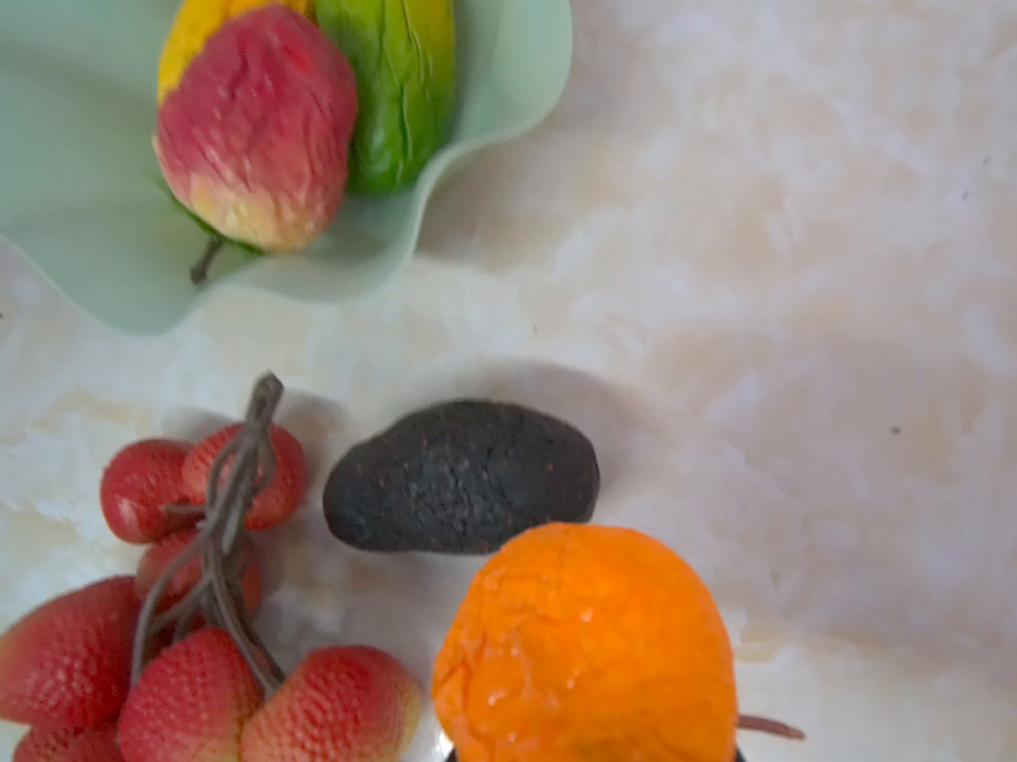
The fruit bowl at 39,58 stays put; if you carried the avocado there, would you move it right or left across the image? Format: JSON
=> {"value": "left"}
On the screen, to get to the fruit bowl at 39,58, which vertical direction does the avocado need to take? Format: JSON
=> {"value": "up"}
